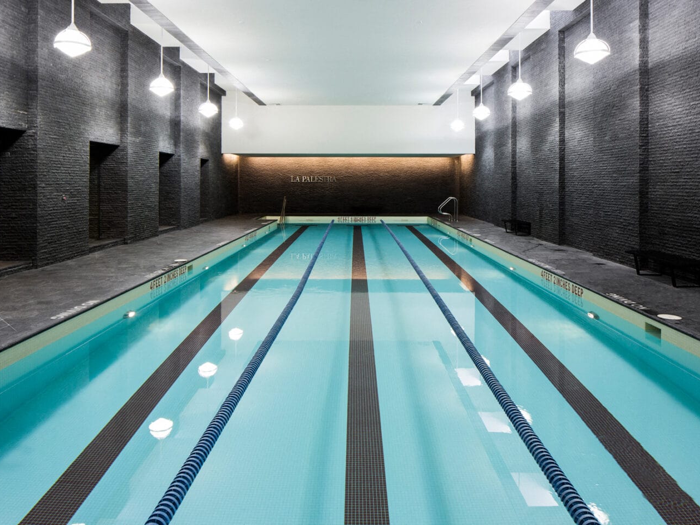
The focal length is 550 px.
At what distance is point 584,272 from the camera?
6698 millimetres

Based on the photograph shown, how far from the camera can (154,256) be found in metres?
7.97

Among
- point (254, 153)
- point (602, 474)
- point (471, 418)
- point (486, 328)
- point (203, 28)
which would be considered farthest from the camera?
point (254, 153)

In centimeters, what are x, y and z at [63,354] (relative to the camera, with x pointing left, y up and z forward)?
(216, -70, 419)

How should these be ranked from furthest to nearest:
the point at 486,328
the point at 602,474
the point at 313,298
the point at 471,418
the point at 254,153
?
the point at 254,153, the point at 313,298, the point at 486,328, the point at 471,418, the point at 602,474

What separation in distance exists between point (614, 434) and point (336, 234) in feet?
34.9

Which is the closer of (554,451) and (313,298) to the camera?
(554,451)

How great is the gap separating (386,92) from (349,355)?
33.0 ft

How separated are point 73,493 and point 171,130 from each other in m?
10.5

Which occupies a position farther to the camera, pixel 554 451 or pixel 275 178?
pixel 275 178

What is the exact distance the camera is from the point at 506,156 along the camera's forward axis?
1276 cm

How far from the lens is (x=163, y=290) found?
6.39 m

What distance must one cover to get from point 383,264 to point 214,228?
538 centimetres

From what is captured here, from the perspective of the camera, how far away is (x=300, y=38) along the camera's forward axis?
8.26 meters

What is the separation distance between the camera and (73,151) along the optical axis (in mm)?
7641

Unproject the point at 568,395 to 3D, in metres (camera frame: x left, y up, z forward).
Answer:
(-1.39, -0.84, 3.46)

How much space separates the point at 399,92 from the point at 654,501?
1201 cm

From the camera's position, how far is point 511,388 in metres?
3.61

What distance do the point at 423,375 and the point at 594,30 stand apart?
661 centimetres

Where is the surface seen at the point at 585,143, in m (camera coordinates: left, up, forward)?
(-3.68, 1.86, 8.50)

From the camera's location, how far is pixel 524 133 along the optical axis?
11379 millimetres

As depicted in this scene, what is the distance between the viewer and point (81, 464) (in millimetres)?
2605

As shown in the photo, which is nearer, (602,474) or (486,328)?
(602,474)
